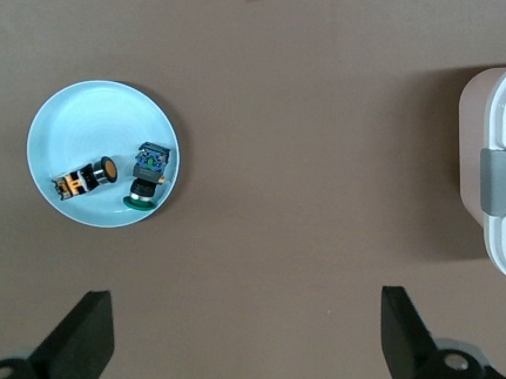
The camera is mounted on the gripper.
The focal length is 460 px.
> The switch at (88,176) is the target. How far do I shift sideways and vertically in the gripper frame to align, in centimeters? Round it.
22 centimetres to the left; 3 centimetres down.
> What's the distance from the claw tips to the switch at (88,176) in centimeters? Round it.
44 centimetres.
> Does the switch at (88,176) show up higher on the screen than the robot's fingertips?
Yes.
